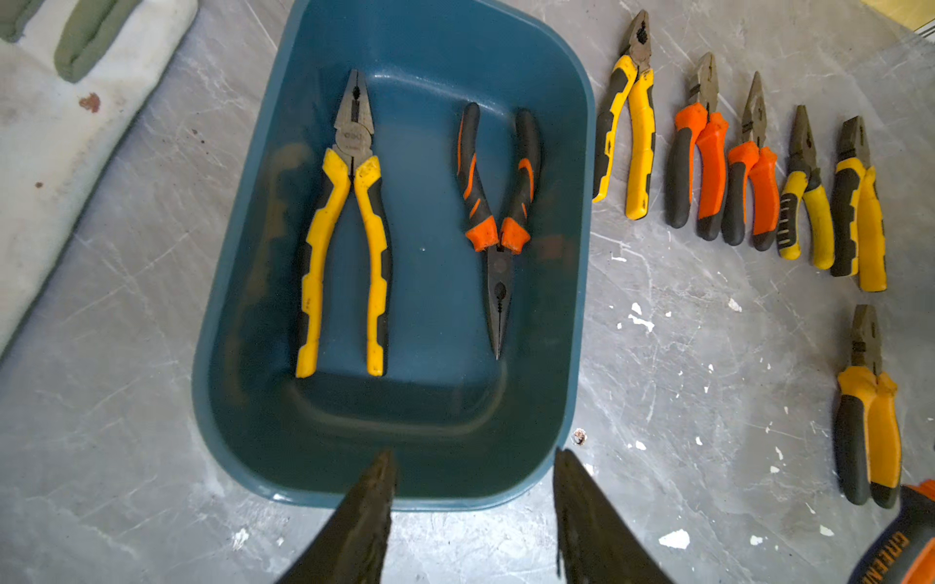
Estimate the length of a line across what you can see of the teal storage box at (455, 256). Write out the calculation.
Actual span ≈ 16.5 cm
Endpoints: (224, 239), (586, 267)
Span in pixels = √((586 − 224)² + (267 − 239)²) = 363 px
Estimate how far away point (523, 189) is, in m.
0.223
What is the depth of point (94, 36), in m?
0.179
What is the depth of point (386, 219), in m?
0.203
